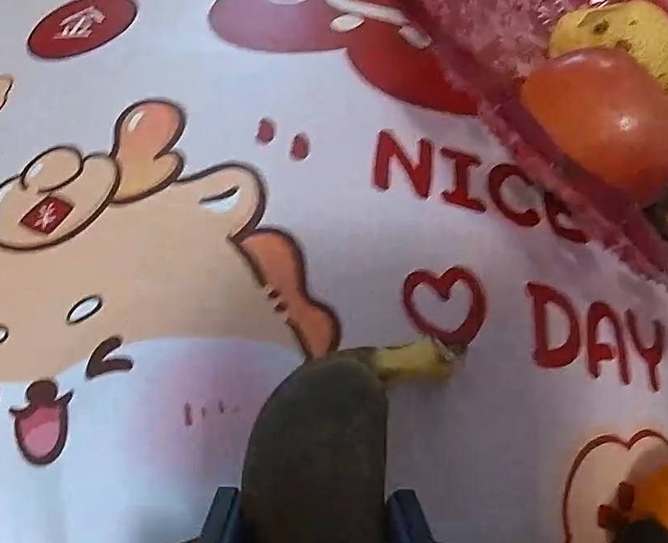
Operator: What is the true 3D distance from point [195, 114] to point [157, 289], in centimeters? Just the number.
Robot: 7.8
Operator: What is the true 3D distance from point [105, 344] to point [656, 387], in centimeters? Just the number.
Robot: 19.6
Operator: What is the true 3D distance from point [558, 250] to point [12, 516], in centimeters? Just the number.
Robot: 20.7
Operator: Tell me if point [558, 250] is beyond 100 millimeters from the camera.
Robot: Yep
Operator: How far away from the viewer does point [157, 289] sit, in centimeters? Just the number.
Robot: 14.7
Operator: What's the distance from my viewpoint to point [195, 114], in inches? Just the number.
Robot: 7.3
